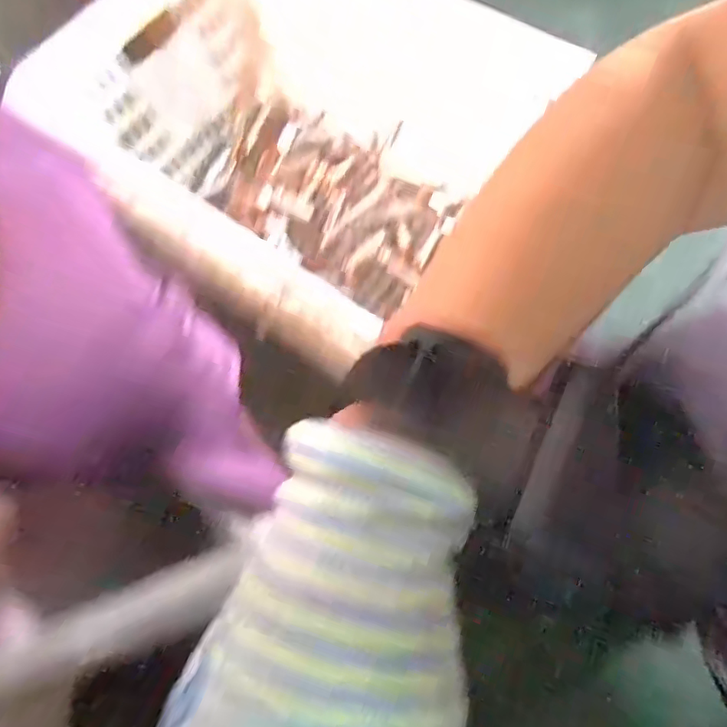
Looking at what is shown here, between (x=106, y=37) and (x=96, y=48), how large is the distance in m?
0.02

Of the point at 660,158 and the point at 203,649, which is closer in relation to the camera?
the point at 203,649

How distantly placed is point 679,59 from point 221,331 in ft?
1.11

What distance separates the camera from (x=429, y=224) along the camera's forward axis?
31.99 inches

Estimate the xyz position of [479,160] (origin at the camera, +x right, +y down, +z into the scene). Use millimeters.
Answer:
(161, -277, 733)

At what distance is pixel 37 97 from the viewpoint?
661 millimetres

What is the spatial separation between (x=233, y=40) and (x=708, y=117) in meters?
0.76

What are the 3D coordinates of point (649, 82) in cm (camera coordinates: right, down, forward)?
(10.6, -10.4, 19.1)

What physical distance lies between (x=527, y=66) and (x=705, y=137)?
46.2 cm

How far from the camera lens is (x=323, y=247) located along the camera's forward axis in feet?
2.73

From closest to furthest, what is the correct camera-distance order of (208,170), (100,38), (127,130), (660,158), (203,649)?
(203,649) < (660,158) < (100,38) < (127,130) < (208,170)

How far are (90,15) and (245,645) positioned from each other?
0.75 metres

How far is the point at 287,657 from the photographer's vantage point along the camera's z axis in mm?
150

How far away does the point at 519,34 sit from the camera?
55.5 centimetres

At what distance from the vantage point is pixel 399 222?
0.81 metres

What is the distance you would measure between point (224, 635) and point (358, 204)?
0.72m

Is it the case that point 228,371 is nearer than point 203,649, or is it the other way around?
point 203,649

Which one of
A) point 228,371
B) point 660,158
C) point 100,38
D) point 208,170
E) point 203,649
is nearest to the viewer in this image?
point 203,649

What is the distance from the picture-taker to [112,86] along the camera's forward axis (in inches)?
28.29

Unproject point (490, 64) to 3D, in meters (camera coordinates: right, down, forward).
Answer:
(0.145, -0.336, 0.604)

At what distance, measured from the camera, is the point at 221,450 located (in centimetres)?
37.6

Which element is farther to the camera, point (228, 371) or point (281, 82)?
point (281, 82)

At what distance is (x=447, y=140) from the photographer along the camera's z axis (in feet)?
2.38
